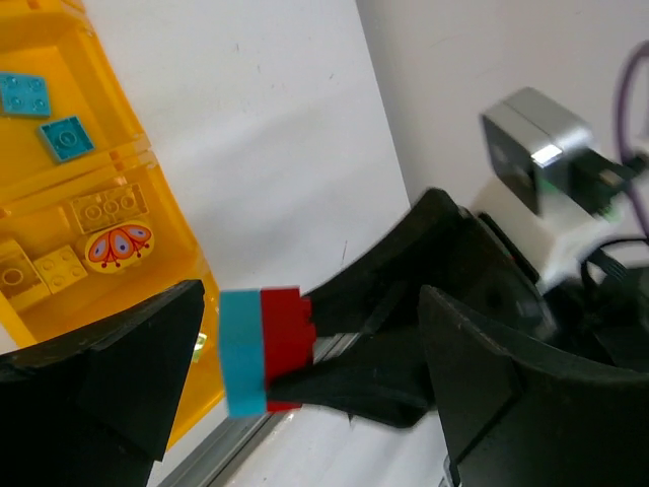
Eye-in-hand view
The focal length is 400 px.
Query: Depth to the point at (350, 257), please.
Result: 66.6 cm from the camera.
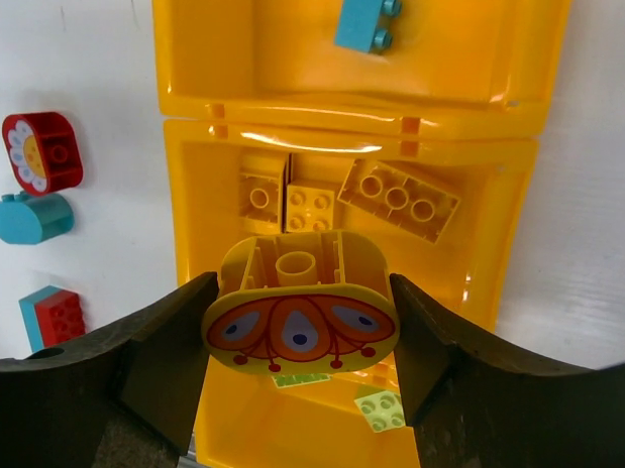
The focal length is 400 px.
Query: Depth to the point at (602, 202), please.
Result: 21.2 cm from the camera.
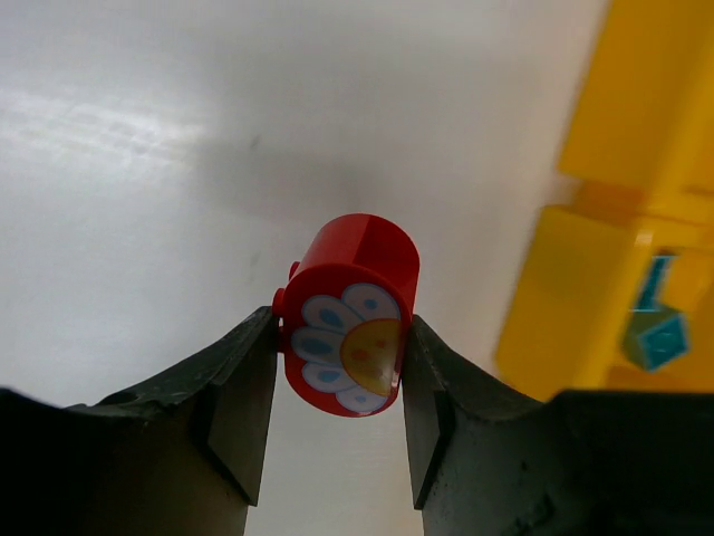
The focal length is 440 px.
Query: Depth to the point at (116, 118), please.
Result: 18.8 cm from the camera.
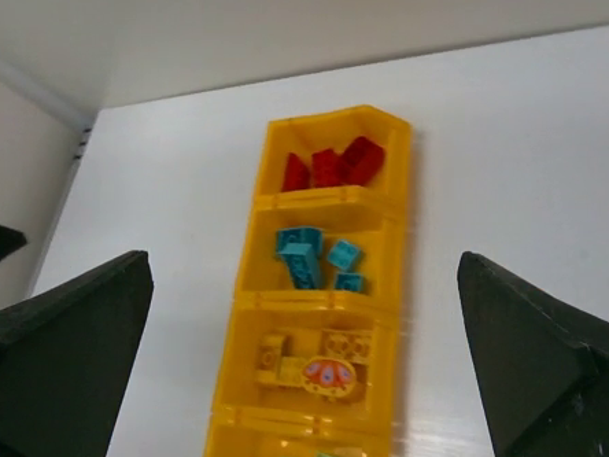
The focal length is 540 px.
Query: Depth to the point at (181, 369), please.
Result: 70.0 cm from the camera.
